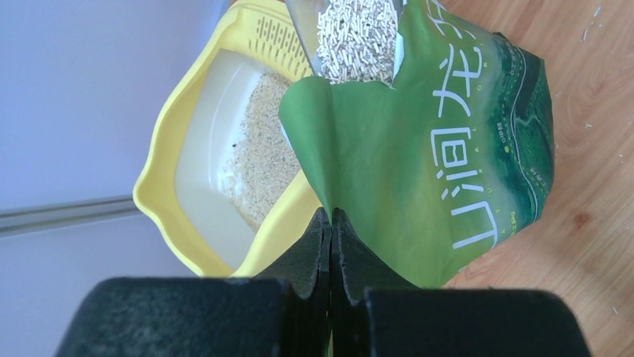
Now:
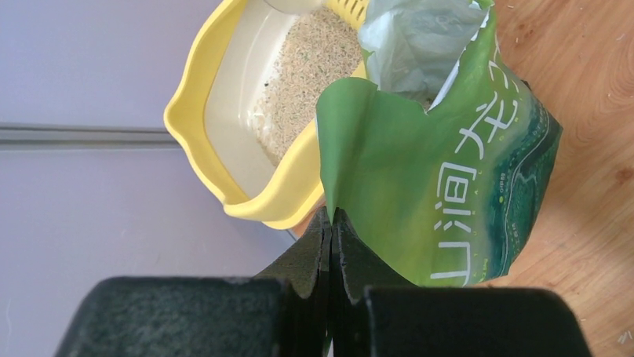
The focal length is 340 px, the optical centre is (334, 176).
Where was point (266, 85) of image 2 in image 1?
[234, 146]
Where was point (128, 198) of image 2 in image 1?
[99, 278]
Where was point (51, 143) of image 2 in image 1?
[10, 230]
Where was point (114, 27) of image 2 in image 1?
[73, 106]
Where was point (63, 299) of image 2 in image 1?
out of view
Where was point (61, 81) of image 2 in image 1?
[19, 166]
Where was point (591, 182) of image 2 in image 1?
[551, 225]
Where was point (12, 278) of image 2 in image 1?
out of view
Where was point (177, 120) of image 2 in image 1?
[147, 196]
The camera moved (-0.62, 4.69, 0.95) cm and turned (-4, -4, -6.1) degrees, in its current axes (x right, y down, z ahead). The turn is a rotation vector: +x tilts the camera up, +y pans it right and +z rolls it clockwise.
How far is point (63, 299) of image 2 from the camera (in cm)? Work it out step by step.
In image 1: out of view, so can't triangulate
Depth by eye ≈ 37.6 cm
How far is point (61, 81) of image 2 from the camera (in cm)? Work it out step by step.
In image 1: (19, 166)
Lens distortion: small
Without the rotation = (19, 166) rotated by (4, 4, 6.1) degrees = (62, 113)
Parallax in y = 113 − 81 = 32 px
Pixels from centre = 113 − 176 = -63 px
Depth = (focal length × move down − pixels from centre × move ahead) ÷ parallax = (340 × 4.69 − (-63) × 0.95) ÷ 32 = (1594.6 − (-59.85)) ÷ 32 = 1654.45 ÷ 32 = 51.7 cm
